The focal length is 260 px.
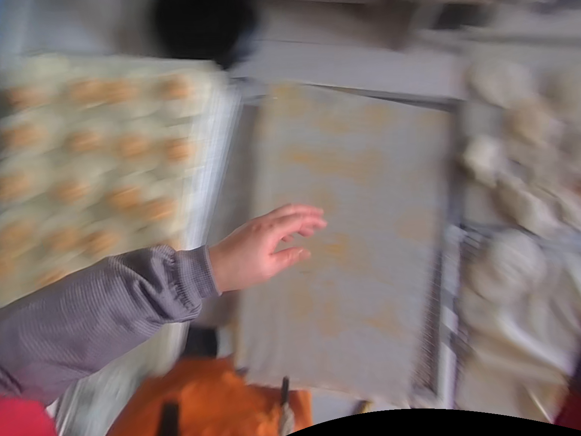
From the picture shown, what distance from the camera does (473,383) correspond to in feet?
1.58

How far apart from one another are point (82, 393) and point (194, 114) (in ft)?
5.38

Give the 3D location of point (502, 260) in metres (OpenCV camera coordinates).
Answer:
(0.397, 0.080, 0.482)

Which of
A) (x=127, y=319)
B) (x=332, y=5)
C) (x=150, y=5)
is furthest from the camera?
(x=332, y=5)

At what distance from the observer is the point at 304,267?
1.741 feet

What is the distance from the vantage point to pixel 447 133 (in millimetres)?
520

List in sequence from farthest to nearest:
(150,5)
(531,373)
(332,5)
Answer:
(332,5), (150,5), (531,373)

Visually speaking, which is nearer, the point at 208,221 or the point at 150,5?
the point at 208,221

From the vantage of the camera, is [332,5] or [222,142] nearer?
[222,142]

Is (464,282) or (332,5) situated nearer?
(464,282)

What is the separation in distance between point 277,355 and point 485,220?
48.6 centimetres

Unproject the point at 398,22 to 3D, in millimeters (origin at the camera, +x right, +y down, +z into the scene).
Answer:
(508, -919, 1212)

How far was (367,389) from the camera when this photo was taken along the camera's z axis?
0.49 m

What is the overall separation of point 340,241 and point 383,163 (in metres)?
0.19

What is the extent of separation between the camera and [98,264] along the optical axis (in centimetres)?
25.5

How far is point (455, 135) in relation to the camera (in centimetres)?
52.1

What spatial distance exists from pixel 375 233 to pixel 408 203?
3.65 inches

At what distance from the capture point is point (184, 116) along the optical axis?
0.50 m

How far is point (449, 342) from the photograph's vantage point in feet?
1.61

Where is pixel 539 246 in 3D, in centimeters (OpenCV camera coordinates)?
(47.1, 5.5, 48.7)

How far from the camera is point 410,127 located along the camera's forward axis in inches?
20.67

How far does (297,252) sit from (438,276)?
349 millimetres

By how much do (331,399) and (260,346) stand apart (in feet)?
0.55
